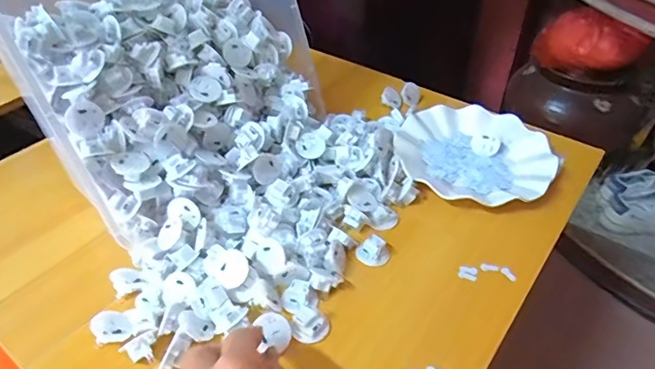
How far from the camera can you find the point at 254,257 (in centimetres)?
45.1

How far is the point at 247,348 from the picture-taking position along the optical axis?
11.63 inches

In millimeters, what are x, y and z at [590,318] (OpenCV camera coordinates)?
(537, 274, 985)

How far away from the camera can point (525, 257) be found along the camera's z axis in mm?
483

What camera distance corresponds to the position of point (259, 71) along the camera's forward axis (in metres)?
0.565

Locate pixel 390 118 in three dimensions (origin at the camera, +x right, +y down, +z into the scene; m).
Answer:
(0.082, -0.085, 0.625)

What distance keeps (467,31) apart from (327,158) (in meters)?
0.878

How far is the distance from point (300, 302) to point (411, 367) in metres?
0.108

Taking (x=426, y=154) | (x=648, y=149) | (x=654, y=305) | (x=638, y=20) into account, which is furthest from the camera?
(x=648, y=149)

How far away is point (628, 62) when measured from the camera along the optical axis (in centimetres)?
102.8

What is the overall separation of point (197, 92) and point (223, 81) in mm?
30

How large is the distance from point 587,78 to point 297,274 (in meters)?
0.901

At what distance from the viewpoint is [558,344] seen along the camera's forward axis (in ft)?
3.091

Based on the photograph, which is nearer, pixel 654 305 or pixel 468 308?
pixel 468 308

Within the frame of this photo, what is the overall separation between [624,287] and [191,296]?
0.964 m

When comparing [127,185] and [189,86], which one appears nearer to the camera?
[127,185]

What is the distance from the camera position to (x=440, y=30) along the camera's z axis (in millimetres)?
1280

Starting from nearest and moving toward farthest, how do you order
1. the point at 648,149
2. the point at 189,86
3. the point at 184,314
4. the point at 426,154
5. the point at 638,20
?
the point at 184,314
the point at 189,86
the point at 426,154
the point at 638,20
the point at 648,149

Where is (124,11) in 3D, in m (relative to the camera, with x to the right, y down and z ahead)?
(-0.213, -0.182, 0.506)

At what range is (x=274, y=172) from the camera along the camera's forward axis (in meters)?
0.507

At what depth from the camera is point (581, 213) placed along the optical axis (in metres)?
1.139

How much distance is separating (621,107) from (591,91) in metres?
0.081

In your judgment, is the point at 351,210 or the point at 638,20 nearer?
the point at 351,210
